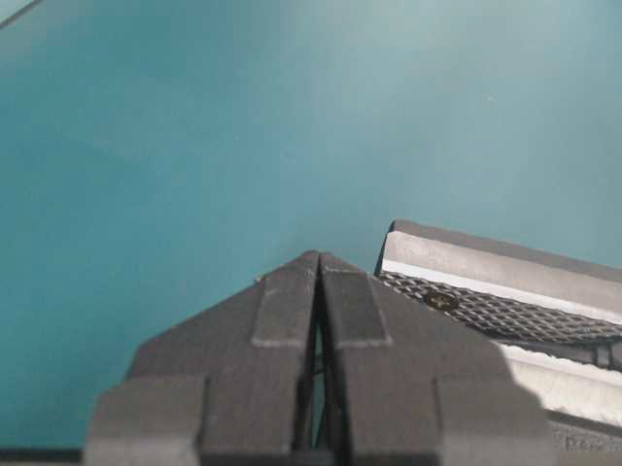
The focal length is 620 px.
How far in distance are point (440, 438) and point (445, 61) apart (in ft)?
0.993

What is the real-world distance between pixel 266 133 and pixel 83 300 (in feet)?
0.393

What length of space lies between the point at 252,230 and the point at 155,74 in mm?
114

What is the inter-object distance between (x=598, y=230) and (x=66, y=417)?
240mm

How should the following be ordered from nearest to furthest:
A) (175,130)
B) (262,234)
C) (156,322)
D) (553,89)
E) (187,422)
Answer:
(187,422)
(156,322)
(262,234)
(175,130)
(553,89)

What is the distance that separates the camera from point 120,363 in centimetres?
22.6

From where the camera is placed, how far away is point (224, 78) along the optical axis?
0.327 metres

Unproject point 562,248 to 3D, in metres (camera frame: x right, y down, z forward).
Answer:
(0.117, 0.008, 0.278)

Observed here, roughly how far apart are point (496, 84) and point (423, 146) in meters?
0.072

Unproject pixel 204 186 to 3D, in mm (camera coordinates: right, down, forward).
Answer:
(-44, -20, 280)

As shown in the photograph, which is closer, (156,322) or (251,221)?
(156,322)

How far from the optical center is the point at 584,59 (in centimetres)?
36.9

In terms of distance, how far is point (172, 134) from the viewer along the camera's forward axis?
299 millimetres

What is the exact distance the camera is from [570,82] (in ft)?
1.162

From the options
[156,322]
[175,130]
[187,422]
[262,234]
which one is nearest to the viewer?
[187,422]

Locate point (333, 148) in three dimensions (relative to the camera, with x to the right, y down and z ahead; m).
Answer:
(0.016, -0.040, 0.303)

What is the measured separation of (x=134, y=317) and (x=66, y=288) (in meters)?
0.031

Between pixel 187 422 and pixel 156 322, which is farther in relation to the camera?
pixel 156 322

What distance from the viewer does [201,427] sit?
3.39 inches

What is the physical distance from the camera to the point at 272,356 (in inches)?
3.53

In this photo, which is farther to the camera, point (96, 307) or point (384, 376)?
point (96, 307)

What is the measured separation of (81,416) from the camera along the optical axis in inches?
8.42

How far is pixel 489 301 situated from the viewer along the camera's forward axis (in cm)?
18.7
